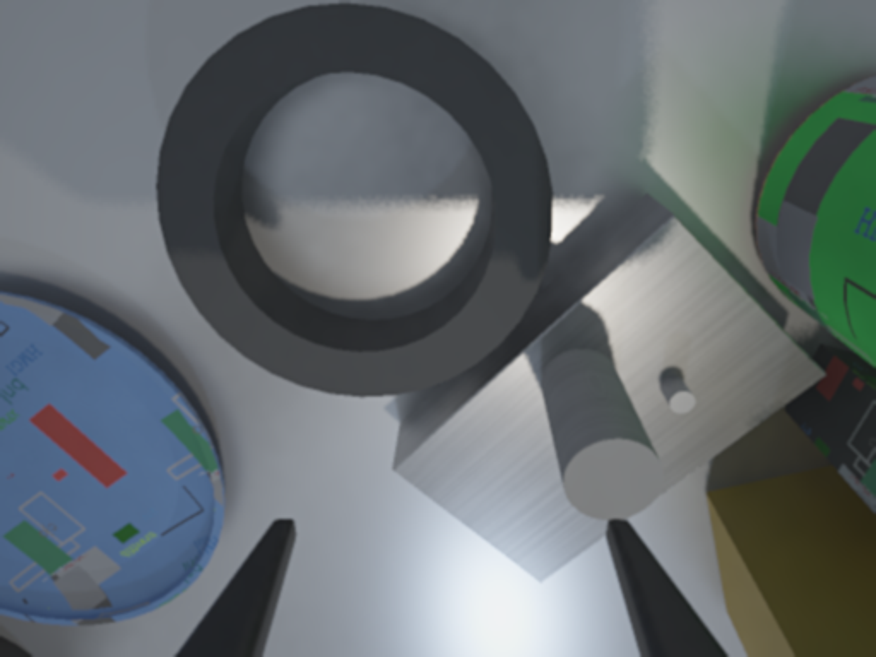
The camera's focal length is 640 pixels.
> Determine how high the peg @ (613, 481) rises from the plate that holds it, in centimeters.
4.5 cm
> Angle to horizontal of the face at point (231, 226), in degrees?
90 degrees
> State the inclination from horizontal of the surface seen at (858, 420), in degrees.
90 degrees
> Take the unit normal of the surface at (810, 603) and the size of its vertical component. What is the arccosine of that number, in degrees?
90 degrees
